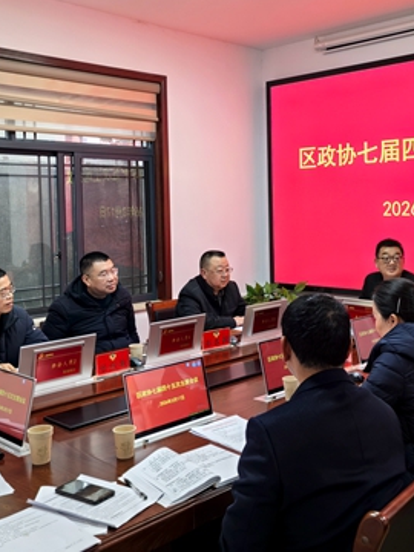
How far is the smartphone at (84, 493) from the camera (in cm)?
177.1
